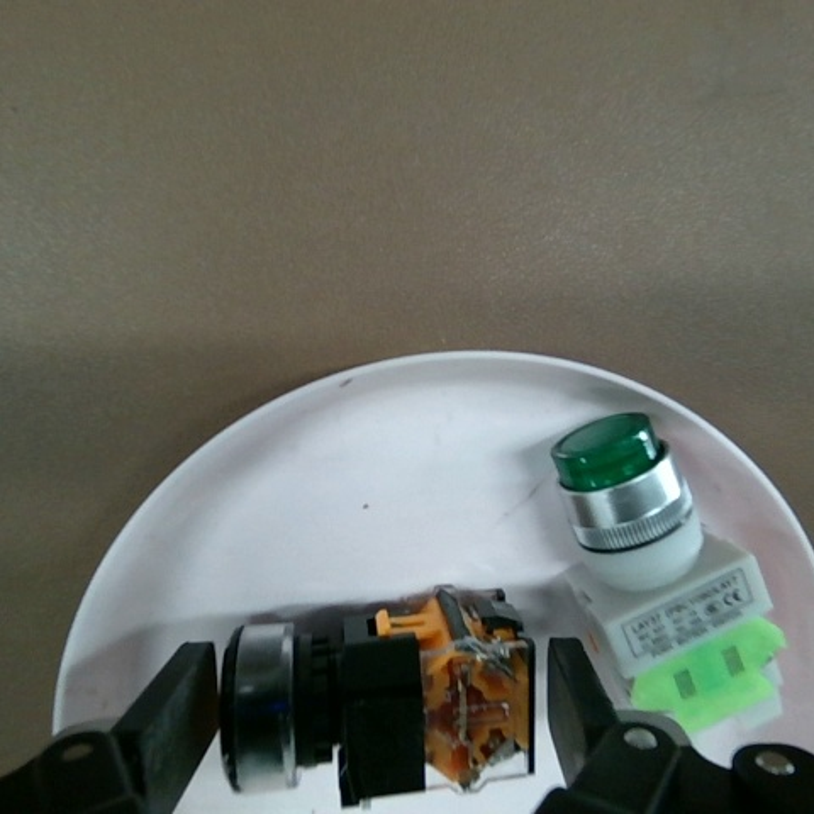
Which is safer from a crop that removes the bottom part of the photo, the orange switch at (387, 709) or the green switch at (650, 568)? Answer in JSON. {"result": "the green switch"}
Plotting raw top-origin pixel (x, y) centers on a standard y-up chart, which point sits nearer the chart's bottom, the orange switch at (387, 709) or the green switch at (650, 568)? Answer in JSON. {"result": "the green switch"}
If the camera image is displayed rotated a half-turn, which side, left or right, would the green switch at (650, 568) be on relative to the orange switch at (387, 709)? Answer in JSON. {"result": "left"}
Asked to hand over the left-hand one of the two as seen in the picture, which would you give, the green switch at (650, 568) or the orange switch at (387, 709)? Answer in JSON. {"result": "the orange switch"}
